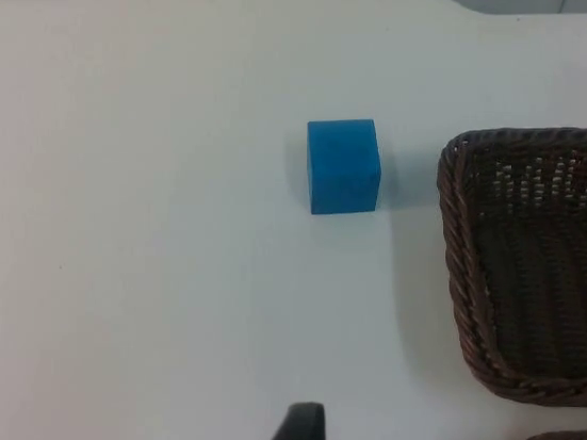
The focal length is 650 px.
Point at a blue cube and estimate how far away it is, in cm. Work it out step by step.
Location: (344, 165)
Edges: (342, 120), (345, 212)
Size in the image = √((345 − 342)² + (212 − 120)²) = 92 px
Physical size ≈ 6.6 cm
Depth = focal length × physical size / size in the image = 650 × 6.6 / 92 = 46.6 cm
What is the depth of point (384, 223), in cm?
49.1
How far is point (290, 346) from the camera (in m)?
0.44
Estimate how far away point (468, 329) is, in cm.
37.6
